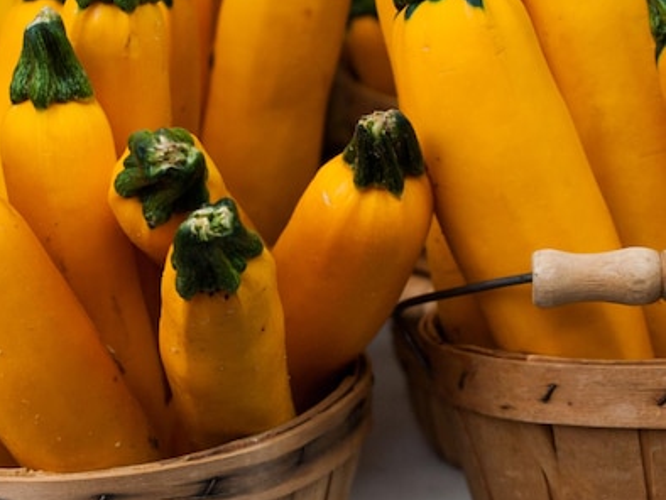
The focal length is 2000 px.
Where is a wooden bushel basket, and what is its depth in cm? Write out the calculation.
Location: (421, 377)
Endpoints: (413, 274), (445, 461)
Size in pixels = √((445 − 413)² + (461 − 274)²) = 190 px
Physical size ≈ 10.2 cm
Distance from the camera = focal length × physical size ÷ size in pixels = 2000 × 10.2 ÷ 190 = 107.4 cm
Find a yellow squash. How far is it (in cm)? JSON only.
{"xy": [499, 139], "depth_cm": 78.2}
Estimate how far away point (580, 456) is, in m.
0.79
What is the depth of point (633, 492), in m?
0.79
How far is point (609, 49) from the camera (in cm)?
80.8
